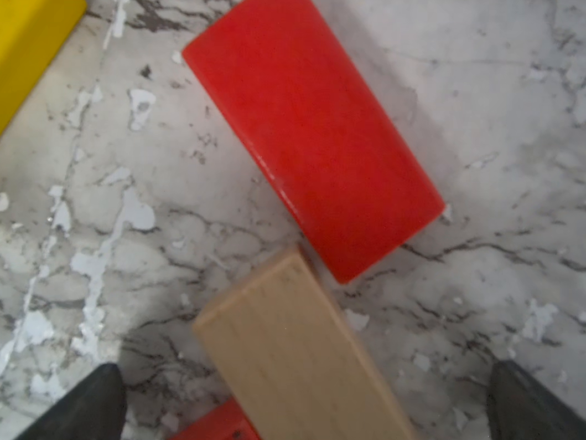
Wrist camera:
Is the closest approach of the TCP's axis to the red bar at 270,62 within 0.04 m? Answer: Nope.
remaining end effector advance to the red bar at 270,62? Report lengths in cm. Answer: 1.9
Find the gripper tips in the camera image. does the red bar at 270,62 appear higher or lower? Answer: Higher.
